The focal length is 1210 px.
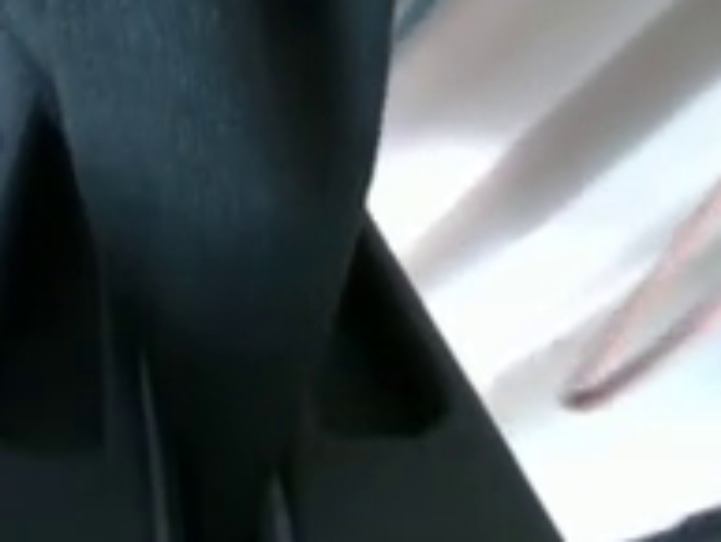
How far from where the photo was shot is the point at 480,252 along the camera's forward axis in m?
0.99

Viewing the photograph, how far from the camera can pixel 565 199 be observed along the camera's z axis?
0.89 metres

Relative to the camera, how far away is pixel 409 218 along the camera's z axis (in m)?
1.08

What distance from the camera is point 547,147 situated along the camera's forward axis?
92.1cm

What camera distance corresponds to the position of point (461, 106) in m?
0.93

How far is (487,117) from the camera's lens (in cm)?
93.8

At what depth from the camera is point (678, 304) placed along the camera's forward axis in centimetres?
92.8

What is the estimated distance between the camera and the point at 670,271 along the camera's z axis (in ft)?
3.02

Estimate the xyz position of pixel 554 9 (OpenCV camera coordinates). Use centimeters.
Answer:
(12.3, -17.3, 82.4)

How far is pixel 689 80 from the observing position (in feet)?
2.56
